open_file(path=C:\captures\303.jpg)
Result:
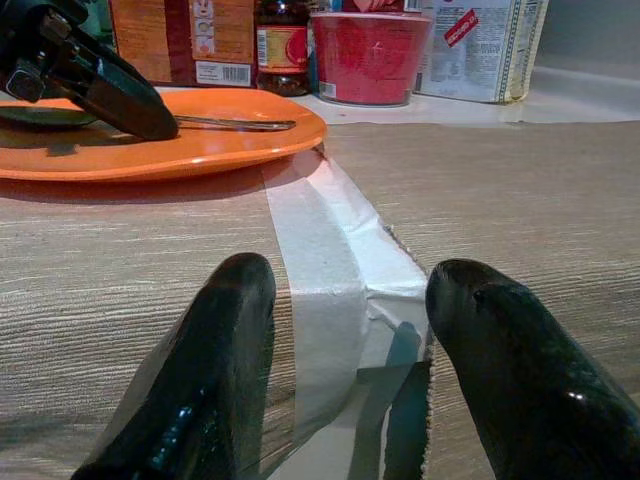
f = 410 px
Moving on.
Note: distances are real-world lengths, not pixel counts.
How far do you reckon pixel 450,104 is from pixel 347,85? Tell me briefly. Approximately 122 millimeters.
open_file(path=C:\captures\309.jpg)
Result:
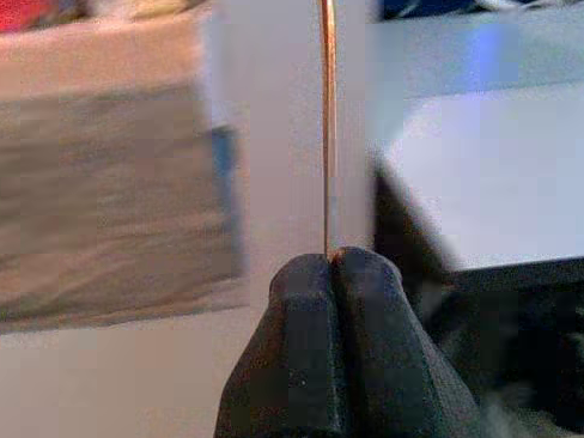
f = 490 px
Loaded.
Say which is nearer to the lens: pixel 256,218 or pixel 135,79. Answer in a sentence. The closer one is pixel 135,79.
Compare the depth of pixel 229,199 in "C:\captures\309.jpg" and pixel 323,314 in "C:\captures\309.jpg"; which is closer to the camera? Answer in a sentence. The closer one is pixel 323,314 in "C:\captures\309.jpg".
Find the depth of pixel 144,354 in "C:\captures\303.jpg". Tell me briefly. Somewhere near 108 millimeters.
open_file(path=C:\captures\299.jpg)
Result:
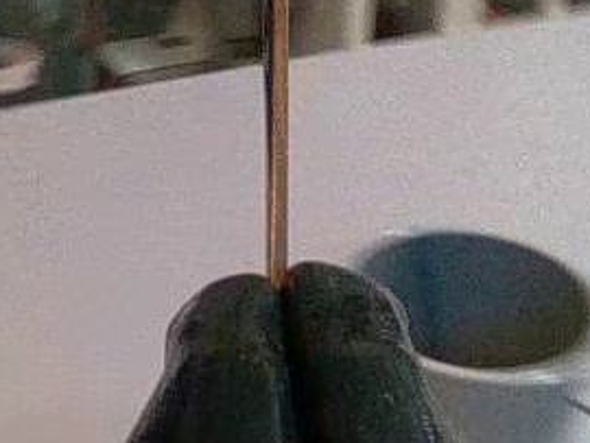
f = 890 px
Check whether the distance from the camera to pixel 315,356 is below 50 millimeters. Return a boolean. false
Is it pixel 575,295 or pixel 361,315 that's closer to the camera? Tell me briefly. Pixel 361,315, by the look of it.
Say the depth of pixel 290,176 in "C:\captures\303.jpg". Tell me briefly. 202 millimeters or so.
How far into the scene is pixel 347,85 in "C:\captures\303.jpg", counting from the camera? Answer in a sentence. I'd say 405 millimeters.
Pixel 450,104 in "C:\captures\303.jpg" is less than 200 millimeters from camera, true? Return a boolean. false
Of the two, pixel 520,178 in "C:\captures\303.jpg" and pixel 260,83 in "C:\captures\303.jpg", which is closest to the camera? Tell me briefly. Pixel 520,178 in "C:\captures\303.jpg", by the look of it.
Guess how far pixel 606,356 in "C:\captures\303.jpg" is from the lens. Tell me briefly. Around 149 millimeters.
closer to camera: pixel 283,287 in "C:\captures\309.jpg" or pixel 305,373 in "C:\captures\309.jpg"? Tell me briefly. Pixel 305,373 in "C:\captures\309.jpg".
